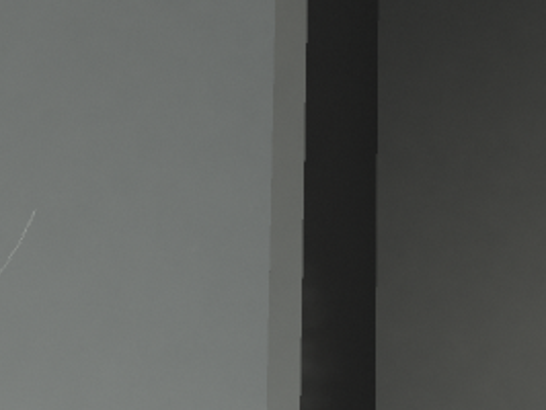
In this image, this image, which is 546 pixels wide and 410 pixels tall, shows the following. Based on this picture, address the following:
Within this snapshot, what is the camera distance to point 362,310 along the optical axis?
454 millimetres

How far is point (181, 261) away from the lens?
0.527m

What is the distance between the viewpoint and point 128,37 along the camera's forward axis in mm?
544

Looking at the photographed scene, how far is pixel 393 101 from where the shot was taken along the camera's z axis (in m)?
0.528

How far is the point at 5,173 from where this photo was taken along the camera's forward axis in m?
0.538

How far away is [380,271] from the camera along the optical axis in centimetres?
51.7
